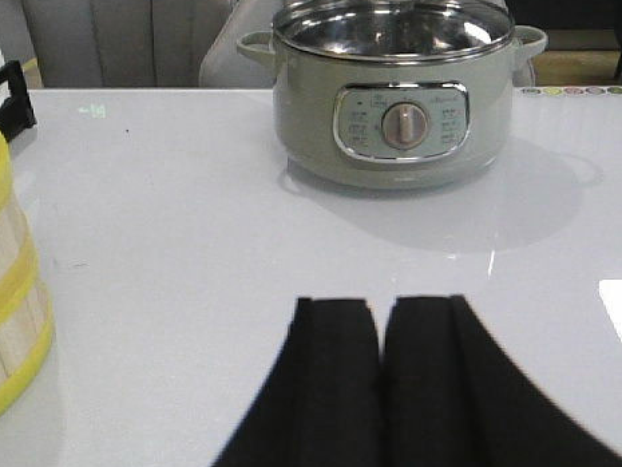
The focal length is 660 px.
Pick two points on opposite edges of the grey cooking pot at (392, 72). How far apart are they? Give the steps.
Real size: about 25.0 cm
Edges: (272, 23), (505, 138)
Size in the image = sqrt((505 - 272)^2 + (138 - 23)^2) = 260 px
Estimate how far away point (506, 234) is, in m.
0.57
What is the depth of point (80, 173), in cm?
67.3
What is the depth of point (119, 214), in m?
0.60
